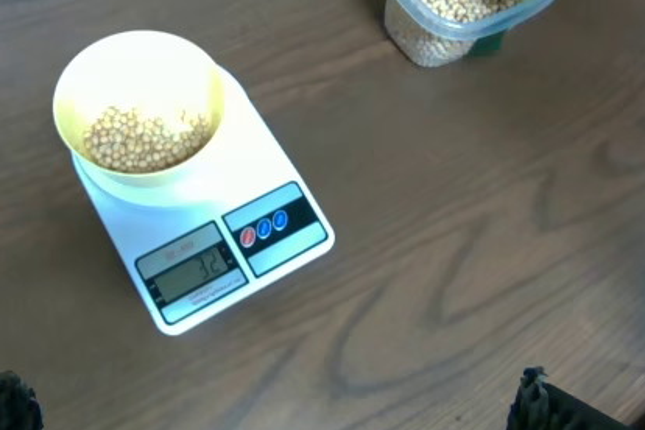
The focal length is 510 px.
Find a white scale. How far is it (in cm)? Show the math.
Pixel: (237, 229)
Endpoints: (116, 249), (286, 156)
Size in the image = sqrt((286 - 116)^2 + (249 - 156)^2) = 194 px
Actual size: about 15.0 cm
Distance from the camera = focal length * actual size / size in the image = 510 * 15.0 / 194 = 39.4 cm
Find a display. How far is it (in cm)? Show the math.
Pixel: (203, 267)
Endpoints: (159, 291), (222, 257)
Size in the image = sqrt((222 - 159)^2 + (291 - 257)^2) = 72 px
Actual size: about 5.2 cm
Distance from the camera = focal length * actual size / size in the image = 510 * 5.2 / 72 = 36.8 cm
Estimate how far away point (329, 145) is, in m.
0.447
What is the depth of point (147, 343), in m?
0.368
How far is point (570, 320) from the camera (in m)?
0.408
